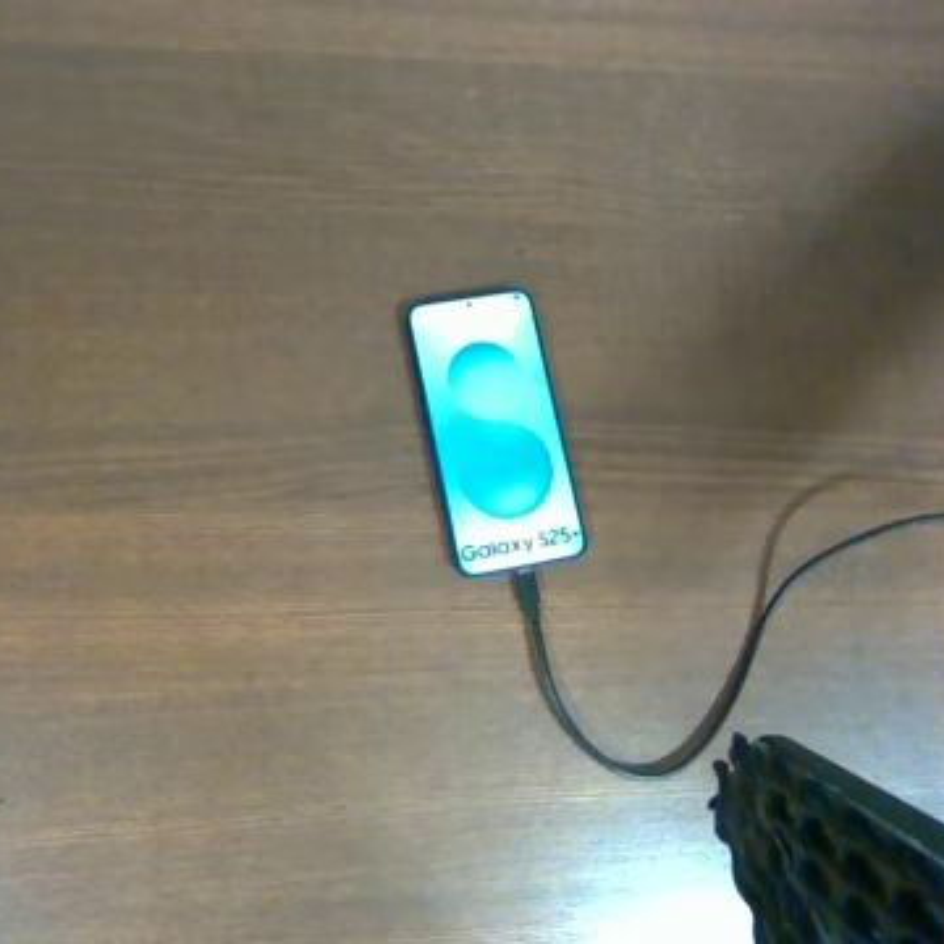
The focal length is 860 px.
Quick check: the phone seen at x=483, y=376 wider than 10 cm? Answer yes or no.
No
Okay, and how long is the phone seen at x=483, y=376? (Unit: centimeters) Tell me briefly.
Along its longest axis, the phone seen at x=483, y=376 measures 16.0 cm.
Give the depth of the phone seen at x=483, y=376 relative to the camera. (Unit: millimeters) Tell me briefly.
The phone seen at x=483, y=376 sits 489 mm from the camera.
